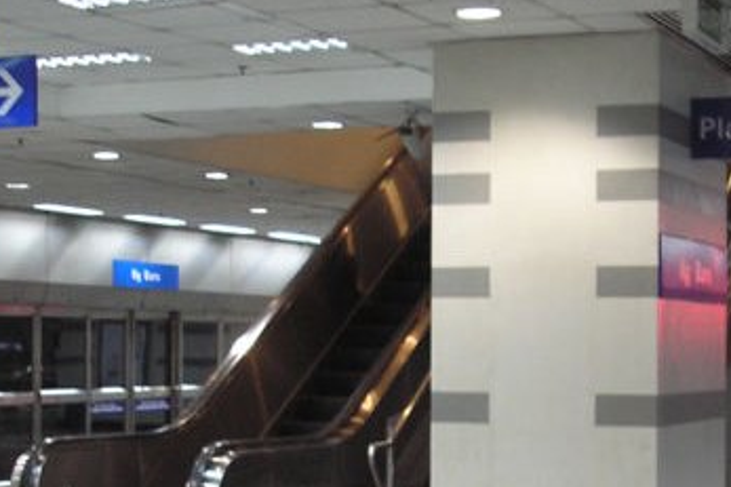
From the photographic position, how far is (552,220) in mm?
8830

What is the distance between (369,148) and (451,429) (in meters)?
10.5

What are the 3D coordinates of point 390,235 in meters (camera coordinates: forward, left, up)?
(17.88, -0.28, 0.09)

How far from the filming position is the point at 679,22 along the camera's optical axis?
28.1 ft

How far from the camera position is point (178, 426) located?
14.4 m

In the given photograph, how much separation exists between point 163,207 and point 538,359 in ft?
39.7

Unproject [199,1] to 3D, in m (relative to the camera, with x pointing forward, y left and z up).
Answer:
(8.57, 0.87, 1.27)

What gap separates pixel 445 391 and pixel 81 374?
46.3ft

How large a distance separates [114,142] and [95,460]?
2.70m

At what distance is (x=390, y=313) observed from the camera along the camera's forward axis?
55.9 feet

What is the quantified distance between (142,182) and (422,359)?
152 inches

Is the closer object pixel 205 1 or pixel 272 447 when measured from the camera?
pixel 205 1

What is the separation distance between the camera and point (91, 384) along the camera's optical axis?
22.4m

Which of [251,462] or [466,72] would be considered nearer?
[466,72]

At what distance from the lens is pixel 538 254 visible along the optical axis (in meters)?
8.85

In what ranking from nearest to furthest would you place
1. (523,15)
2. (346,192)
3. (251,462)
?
(523,15), (251,462), (346,192)

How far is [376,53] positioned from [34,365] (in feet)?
40.1

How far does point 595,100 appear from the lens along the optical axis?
28.9 ft

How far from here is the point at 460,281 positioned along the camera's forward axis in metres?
9.04

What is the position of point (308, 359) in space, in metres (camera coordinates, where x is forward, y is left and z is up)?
(16.29, 0.58, -1.18)

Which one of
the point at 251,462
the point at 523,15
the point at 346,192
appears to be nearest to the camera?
the point at 523,15

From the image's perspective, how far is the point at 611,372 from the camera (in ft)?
28.4

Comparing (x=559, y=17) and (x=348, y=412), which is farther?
(x=348, y=412)
